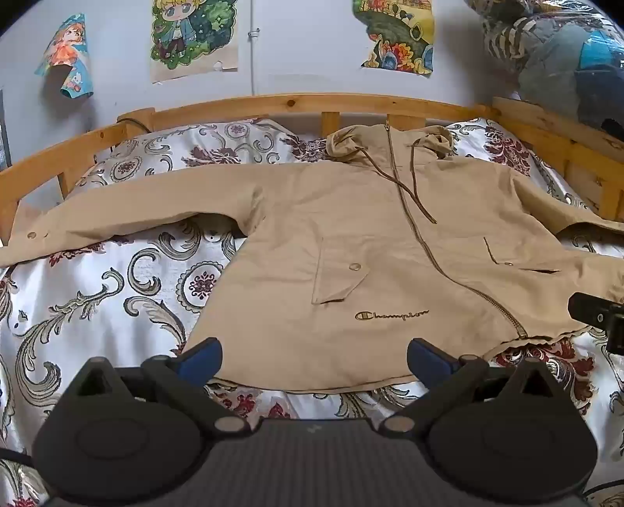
depth of the floral satin cover at (117, 296)
Report lengths in inches. Round it. Leave out the unit.
10
Which is closer to the camera if you compare the wooden rail at (296, 102) and the tan hooded zip jacket at (351, 242)?
tan hooded zip jacket
Estimate the distance that separates the tan hooded zip jacket at (351, 242) and the floral satin cover at (117, 296). Report lengths in inches. Round it. Leave out the unit.
12
So how far away from us is the spot at pixel (390, 243) in this picture? Report lengths in inches. Round it. Leave out the unit.
16
What is the true 3D distance from the wooden rail at (296, 102) to the spot at pixel (372, 116)? Report lengths in inches. Round it. Leave out the unit.
8
I want to know how far the spot at pixel (232, 155) is from the camera. Report lengths in inches. Round it. Leave out the unit.
24
the spot at pixel (372, 116) vs the spot at pixel (330, 387), which is further away
spot at pixel (372, 116)
From where this photo was taken, how far away is the spot at pixel (160, 250)? Report lengths in inches. Round it. Leave out the unit.
13
